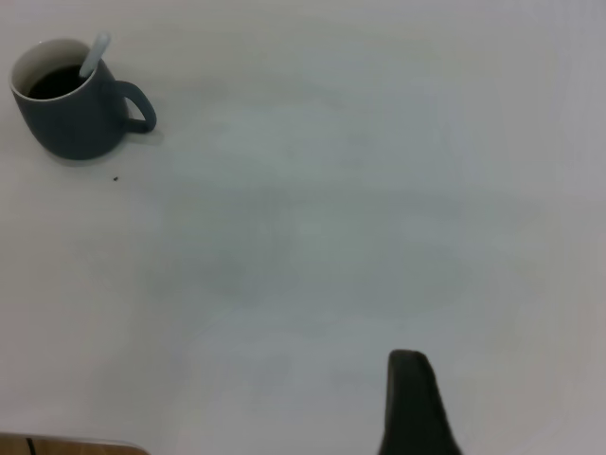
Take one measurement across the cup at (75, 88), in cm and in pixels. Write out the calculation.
Physical size: about 11.8 cm
Edges: (51, 39), (107, 151)
Size in pixels = sqrt((107 - 51)^2 + (151 - 39)^2) = 125 px
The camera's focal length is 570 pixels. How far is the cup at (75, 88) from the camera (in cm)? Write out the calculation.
Depth = focal length * physical size / size in pixels = 570 * 11.8 / 125 = 53.8 cm
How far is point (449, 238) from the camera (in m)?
0.533
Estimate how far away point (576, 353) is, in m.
0.478
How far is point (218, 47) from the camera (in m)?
0.657
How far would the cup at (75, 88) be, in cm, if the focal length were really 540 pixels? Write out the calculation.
Depth = focal length * physical size / size in pixels = 540 * 11.8 / 125 = 51.0 cm
